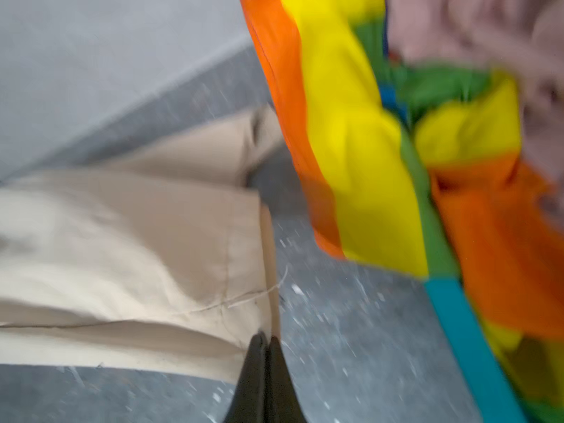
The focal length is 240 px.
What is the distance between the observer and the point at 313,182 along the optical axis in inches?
7.35

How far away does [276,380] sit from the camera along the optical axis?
6.7cm

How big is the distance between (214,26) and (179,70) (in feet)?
0.294

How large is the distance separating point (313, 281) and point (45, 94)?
1.706ft

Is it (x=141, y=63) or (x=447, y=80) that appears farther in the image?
(x=141, y=63)

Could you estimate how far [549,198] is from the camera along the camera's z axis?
0.129 metres

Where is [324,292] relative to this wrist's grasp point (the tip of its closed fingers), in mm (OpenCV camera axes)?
(47, 24, 140)

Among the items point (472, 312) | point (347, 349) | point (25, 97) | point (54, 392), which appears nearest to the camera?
point (472, 312)

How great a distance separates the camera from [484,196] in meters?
0.133

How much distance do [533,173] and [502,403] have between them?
110mm

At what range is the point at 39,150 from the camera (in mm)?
488

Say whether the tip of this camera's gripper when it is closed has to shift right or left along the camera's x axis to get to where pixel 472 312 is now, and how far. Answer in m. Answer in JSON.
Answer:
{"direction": "right", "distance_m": 0.093}

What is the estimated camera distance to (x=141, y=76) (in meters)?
0.373

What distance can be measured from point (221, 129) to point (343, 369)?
0.952 feet

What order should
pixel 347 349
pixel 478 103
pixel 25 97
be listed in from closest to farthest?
1. pixel 478 103
2. pixel 347 349
3. pixel 25 97

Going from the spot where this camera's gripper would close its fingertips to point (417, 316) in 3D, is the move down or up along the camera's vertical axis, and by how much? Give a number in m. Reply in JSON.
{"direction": "down", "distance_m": 0.032}

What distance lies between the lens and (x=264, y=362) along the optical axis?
78 mm

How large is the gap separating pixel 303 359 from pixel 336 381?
0.032 metres

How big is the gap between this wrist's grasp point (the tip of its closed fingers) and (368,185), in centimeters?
10.3

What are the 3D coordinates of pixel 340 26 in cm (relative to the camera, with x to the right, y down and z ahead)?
(4.1, -12.5, 17.4)

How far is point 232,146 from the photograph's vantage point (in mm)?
305

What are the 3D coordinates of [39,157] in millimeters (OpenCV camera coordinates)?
(-554, -115, 506)

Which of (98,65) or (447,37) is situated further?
(98,65)

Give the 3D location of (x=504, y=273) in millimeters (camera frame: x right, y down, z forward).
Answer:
(101, 26, 115)

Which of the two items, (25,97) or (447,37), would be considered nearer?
(447,37)

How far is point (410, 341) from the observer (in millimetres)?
202
